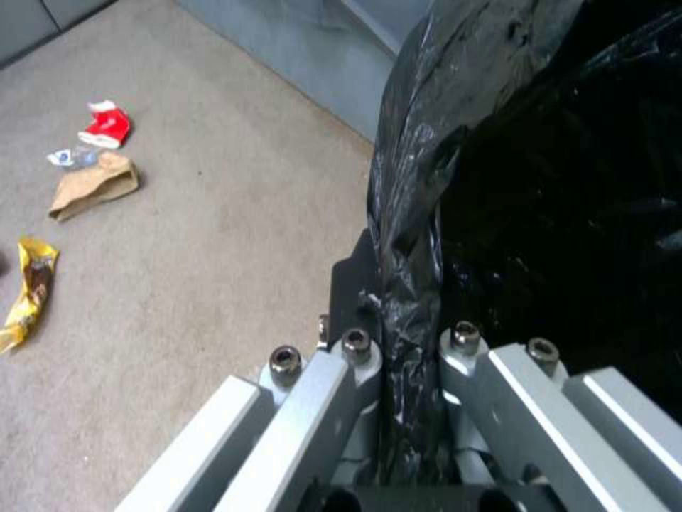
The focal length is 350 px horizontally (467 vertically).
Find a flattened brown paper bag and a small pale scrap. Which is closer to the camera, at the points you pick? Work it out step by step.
Flattened brown paper bag: at (93, 186), depth ≈ 73.0 cm
Small pale scrap: at (69, 156), depth ≈ 84.9 cm
Depths: 73.0 < 84.9
Closer to the camera: flattened brown paper bag
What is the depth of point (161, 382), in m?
0.523
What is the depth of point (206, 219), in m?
0.676
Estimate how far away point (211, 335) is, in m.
0.547
